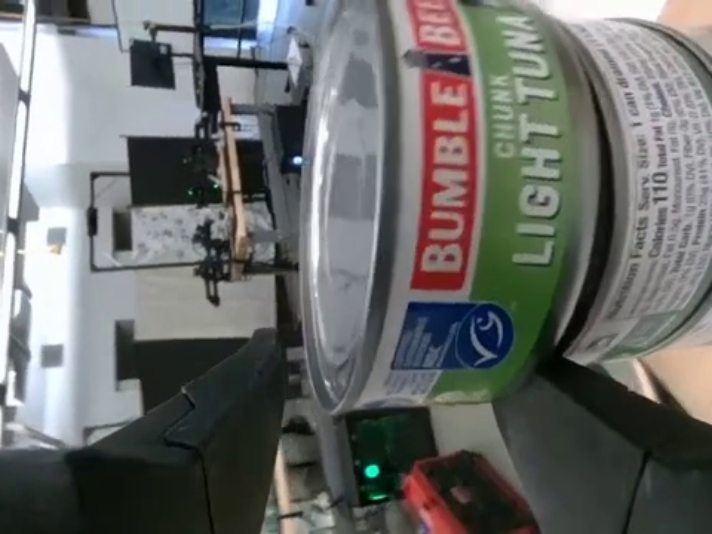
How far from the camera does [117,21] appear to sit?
399.9 centimetres

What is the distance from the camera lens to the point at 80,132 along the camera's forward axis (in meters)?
3.885

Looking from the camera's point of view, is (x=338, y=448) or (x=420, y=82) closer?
(x=420, y=82)

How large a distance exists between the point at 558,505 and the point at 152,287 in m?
4.252

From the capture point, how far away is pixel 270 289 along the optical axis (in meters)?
4.396

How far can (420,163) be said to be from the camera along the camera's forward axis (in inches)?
2.91

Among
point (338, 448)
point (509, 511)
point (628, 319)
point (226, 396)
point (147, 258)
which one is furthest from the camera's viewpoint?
point (147, 258)

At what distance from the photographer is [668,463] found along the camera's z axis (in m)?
0.055

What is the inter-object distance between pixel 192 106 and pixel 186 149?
2.129ft

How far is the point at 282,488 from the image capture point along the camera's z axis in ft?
8.620

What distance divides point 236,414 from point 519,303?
49mm

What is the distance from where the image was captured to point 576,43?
93mm

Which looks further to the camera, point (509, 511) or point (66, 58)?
point (66, 58)

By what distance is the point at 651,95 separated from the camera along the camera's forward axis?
0.092m

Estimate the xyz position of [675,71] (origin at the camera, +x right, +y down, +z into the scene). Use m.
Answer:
(0.064, -0.039, 0.098)

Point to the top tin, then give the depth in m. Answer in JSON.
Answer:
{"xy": [456, 223], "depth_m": 0.076}

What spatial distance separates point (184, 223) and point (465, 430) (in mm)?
2577

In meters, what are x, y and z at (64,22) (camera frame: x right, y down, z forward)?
(-2.426, -2.029, 3.896)
